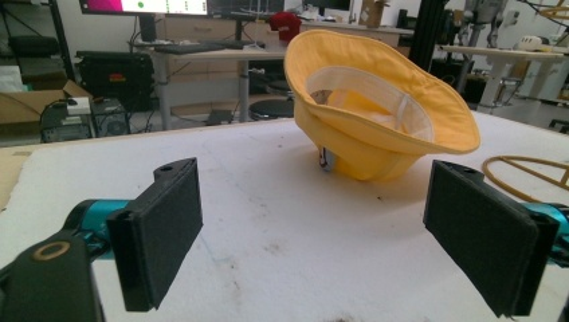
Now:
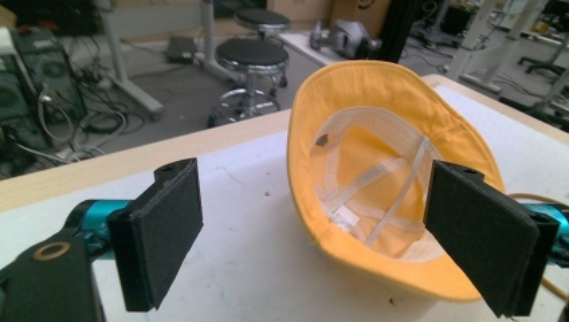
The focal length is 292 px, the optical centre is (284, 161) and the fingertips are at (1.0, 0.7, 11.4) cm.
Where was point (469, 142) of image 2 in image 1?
[442, 93]
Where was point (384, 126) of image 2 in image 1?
[372, 88]
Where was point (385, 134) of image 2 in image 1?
[374, 95]
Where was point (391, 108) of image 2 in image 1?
[375, 72]
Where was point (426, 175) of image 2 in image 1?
[409, 123]
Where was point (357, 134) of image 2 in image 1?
[354, 102]
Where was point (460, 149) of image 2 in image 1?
[435, 98]
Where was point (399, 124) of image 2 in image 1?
[383, 85]
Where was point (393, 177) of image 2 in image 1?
[385, 124]
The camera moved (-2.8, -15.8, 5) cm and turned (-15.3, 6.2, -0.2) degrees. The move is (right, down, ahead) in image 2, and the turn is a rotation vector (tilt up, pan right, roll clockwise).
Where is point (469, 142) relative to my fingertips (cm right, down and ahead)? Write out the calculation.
Match in image 1: (442, 93)
Lens distortion: small
Without the rotation = (442, 93) rotated by (15.3, -6.2, 0.2) degrees = (417, 10)
Disparity in y = 10 - 142 = -132 px
Pixels from centre = 10 - 161 = -151 px
Depth = (focal length · move down - pixels from centre · move ahead) / disparity = (292 · (-15.8) - (-151) · 5) / (-132) = (-4613.6 - (-755)) / (-132) = -3858.6 / (-132) = 29.2 cm
Right of the camera = (x - centre x) · depth / focal length = (469 - 284) · 29.2 / 292 = 18.5 cm
Down from the camera = (y - centre y) · depth / focal length = (142 - 161) · 29.2 / 292 = -1.9 cm
From the fingertips = (right, down, depth) - fingertips = (18.5, -1.9, 29.2) - (1.0, 0.7, 11.4) = (17.5, -2.6, 17.8) cm
Is that point where the fingertips would close? no
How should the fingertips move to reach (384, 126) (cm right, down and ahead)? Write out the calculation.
Match in image 1: (372, 88)
Lens distortion: small
Without the rotation = (372, 88) rotated by (15.3, -6.2, 0.2) degrees = (346, 1)
Disparity in y = 1 - 126 = -125 px
Pixels from centre = 1 - 161 = -160 px
Depth = (focal length · move down - pixels from centre · move ahead) / disparity = (292 · (-15.8) - (-160) · 5) / (-125) = (-4613.6 - (-800)) / (-125) = -3813.6 / (-125) = 30.5 cm
Right of the camera = (x - centre x) · depth / focal length = (384 - 284) · 30.5 / 292 = 10.4 cm
Down from the camera = (y - centre y) · depth / focal length = (126 - 161) · 30.5 / 292 = -3.7 cm
From the fingertips = (right, down, depth) - fingertips = (10.4, -3.7, 30.5) - (1.0, 0.7, 11.4) = (9.4, -4.4, 19.1) cm
Is that point where the fingertips would close? no
